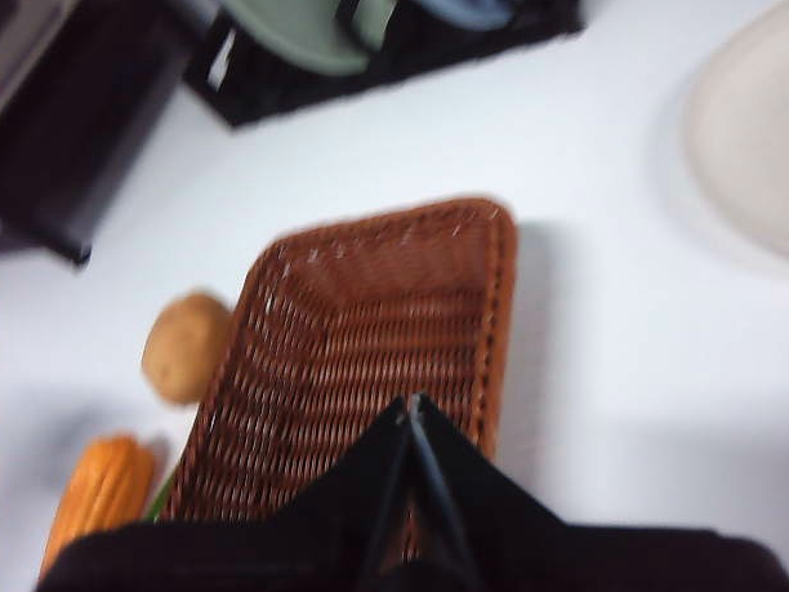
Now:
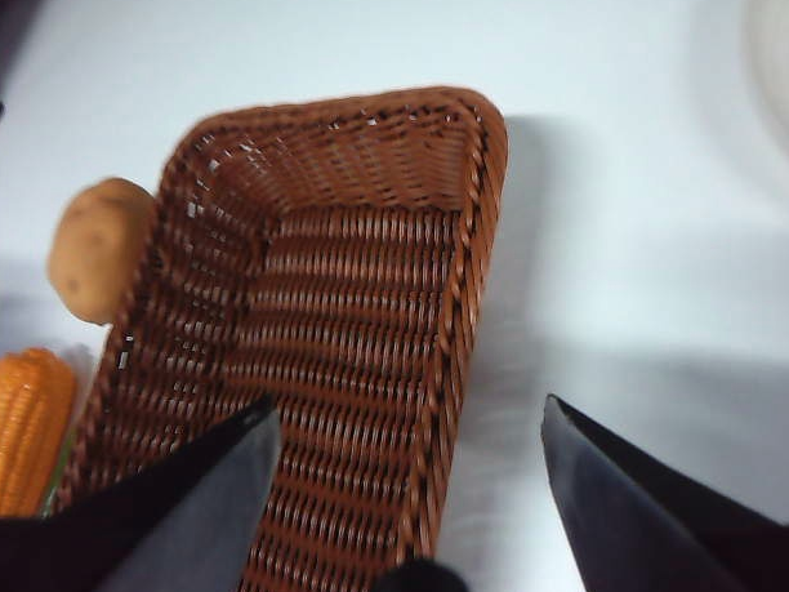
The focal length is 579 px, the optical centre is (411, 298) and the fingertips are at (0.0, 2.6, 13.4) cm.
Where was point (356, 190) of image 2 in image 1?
[399, 280]
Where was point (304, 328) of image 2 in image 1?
[361, 393]
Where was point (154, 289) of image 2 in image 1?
[239, 365]
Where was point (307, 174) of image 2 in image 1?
[360, 272]
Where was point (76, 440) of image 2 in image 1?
[173, 488]
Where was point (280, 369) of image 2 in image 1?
[341, 428]
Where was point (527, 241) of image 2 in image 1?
[539, 311]
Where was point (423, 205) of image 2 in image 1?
[454, 286]
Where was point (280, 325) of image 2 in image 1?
[340, 394]
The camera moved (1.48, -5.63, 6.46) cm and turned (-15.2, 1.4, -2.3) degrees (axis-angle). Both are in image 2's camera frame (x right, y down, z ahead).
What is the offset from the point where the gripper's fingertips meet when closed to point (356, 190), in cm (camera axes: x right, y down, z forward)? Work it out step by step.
In image 1: (399, 280)
Lens distortion: small
Without the rotation = (399, 280) rotated by (15.2, -1.4, 2.3) degrees = (388, 120)
Shift in y = 120 − 190 = -70 px
Pixels from centre = 120 − 298 = -178 px
Depth = (focal length × move down − pixels from centre × move ahead) / shift = (579 × (-5.63) − (-178) × 6.46) / (-70) = (-3259.77 − (-1149.88)) / (-70) = -2109.89 / (-70) = 30.1 cm
Right of the camera = (x − centre x) × depth / focal length = (356 − 411) × 30.1 / 579 = -2.9 cm
Down from the camera = (y − centre y) × depth / focal length = (190 − 298) × 30.1 / 579 = -5.6 cm
From the fingertips = (right, down, depth) − fingertips = (-2.9, -5.6, 30.1) − (0.0, 2.6, 13.4) = (-2.9, -8.2, 16.7) cm
Between the fingers? no
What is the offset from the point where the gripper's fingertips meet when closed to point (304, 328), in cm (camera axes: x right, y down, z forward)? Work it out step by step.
In image 1: (361, 393)
Lens distortion: small
Without the rotation = (361, 393) rotated by (15.2, -1.4, 2.3) degrees = (346, 236)
Shift in y = 236 − 328 = -92 px
Pixels from centre = 236 − 298 = -62 px
Depth = (focal length × move down − pixels from centre × move ahead) / shift = (579 × (-5.63) − (-62) × 6.46) / (-92) = (-3259.77 − (-400.52)) / (-92) = -2859.25 / (-92) = 31.1 cm
Right of the camera = (x − centre x) × depth / focal length = (304 − 411) × 31.1 / 579 = -5.7 cm
Down from the camera = (y − centre y) × depth / focal length = (328 − 298) × 31.1 / 579 = 1.6 cm
From the fingertips = (right, down, depth) − fingertips = (-5.7, 1.6, 31.1) − (0.0, 2.6, 13.4) = (-5.7, -1.0, 17.7) cm
Between the fingers? no
